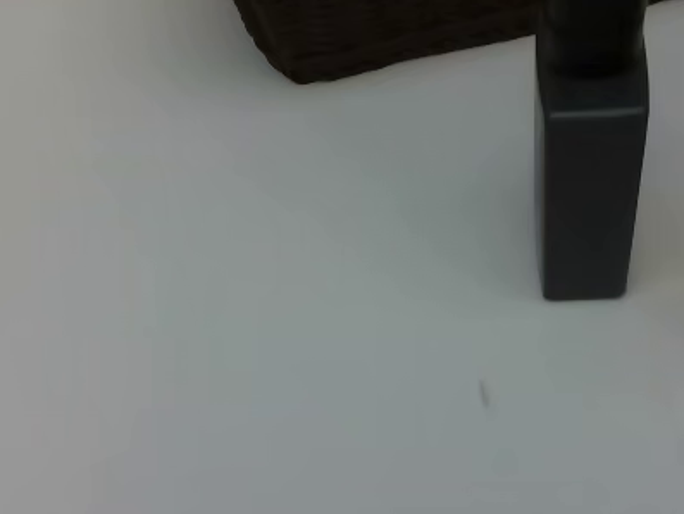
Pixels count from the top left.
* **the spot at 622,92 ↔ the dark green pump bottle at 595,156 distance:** 0.023 m
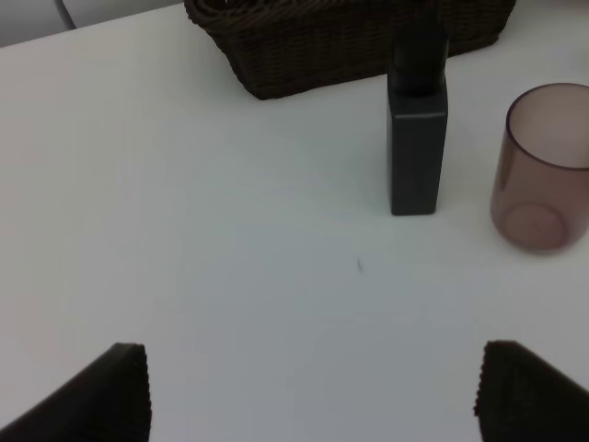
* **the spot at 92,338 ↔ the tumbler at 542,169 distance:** 0.312 m
